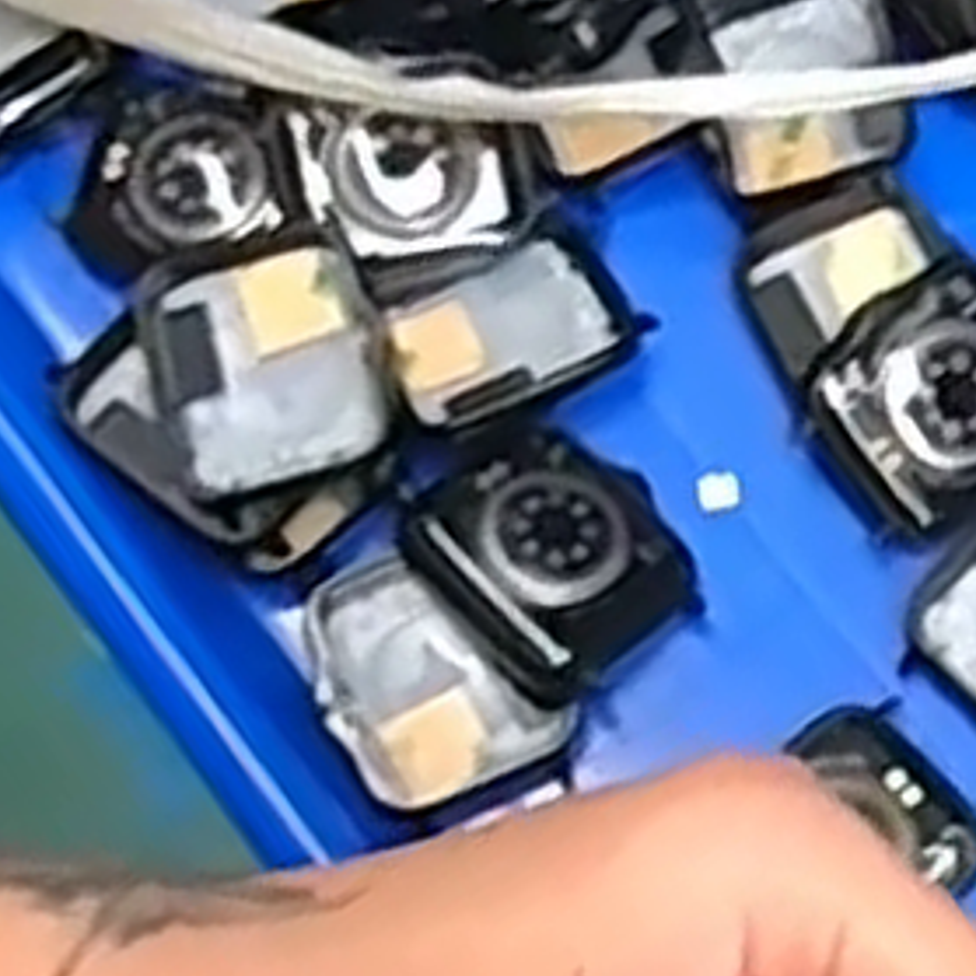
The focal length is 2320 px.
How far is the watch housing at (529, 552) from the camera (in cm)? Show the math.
Opposite edges: (469, 454), (636, 659)
Actual size ≈ 4.4 cm
Size in the image = √((636 - 469)² + (659 - 454)²) = 264 px
Depth = focal length × actual size / size in the image = 2320 × 4.4 / 264 = 38.7 cm
